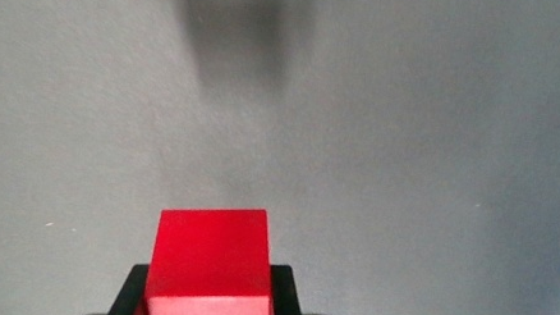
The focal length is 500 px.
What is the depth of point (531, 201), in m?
0.262
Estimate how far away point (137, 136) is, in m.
0.224
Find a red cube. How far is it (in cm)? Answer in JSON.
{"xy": [209, 293], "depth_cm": 14.0}
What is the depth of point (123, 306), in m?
0.134
